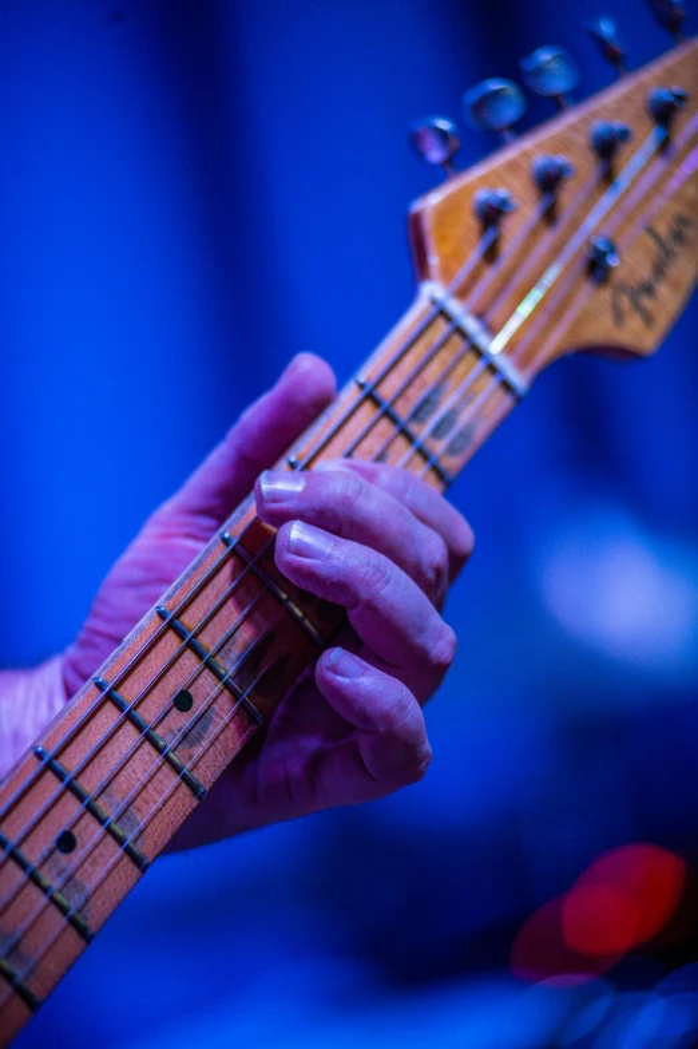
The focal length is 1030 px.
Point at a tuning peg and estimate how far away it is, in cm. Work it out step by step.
Pixel: (495, 106)
Endpoints: (463, 105), (524, 107)
Span in pixels = √((524 − 463)² + (107 − 105)²) = 61 px
Physical span ≈ 2.2 cm
Depth = focal length × physical span / span in pixels = 1030 × 2.2 / 61 = 37.1 cm
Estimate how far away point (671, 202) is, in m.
0.408
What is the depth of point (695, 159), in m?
0.413
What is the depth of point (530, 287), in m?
0.384
